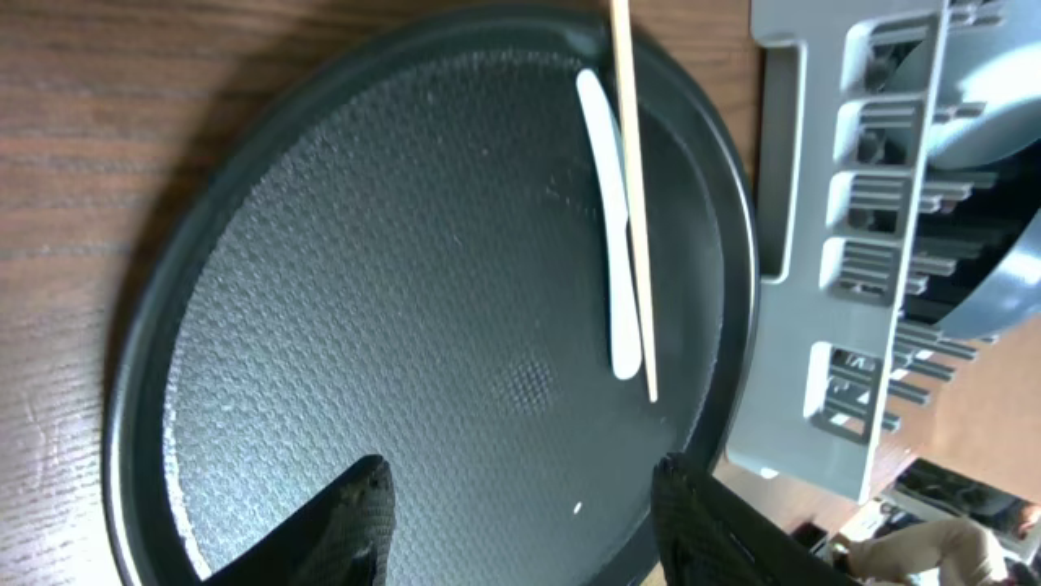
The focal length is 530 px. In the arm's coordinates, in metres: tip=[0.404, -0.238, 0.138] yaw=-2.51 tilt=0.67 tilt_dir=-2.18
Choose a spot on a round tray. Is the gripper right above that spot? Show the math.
Round tray: at (370, 319)
Spot straight below the gripper: (304, 306)
Offset right in the picture ≈ 0.026 m
Offset up in the picture ≈ -0.010 m
Picture right, in the arm's axes = (cos(yaw), sin(yaw)) = (cos(-2.51), sin(-2.51)) = (-0.807, -0.590)
Picture up, in the arm's axes = (-sin(yaw), cos(yaw)) = (0.590, -0.807)
Move = offset right × picture right + offset up × picture up = 0.026 × (-0.807, -0.590) + (-0.010) × (0.590, -0.807) = (-0.027, -0.007) m
New position = tip + move = (0.404, -0.238) + (-0.027, -0.007) = (0.377, -0.245) m
Distance to move = √((-0.027)² + (-0.007)²) = 0.028 m
Lined up (within 0.02 m)? 0.028 ≥ 0.02, so no
